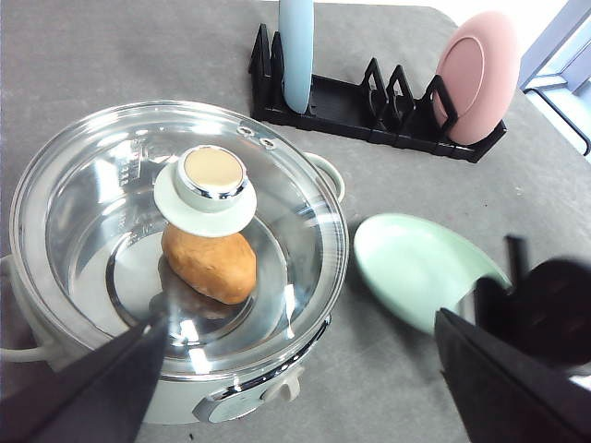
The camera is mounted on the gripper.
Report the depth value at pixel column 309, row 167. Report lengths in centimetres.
40.1 cm
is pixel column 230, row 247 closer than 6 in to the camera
no
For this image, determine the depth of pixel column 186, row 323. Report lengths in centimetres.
38.3 cm
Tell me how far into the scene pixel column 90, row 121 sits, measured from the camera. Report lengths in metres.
0.331 m
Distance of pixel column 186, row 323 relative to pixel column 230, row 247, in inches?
3.5 in
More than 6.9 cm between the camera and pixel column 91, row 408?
yes
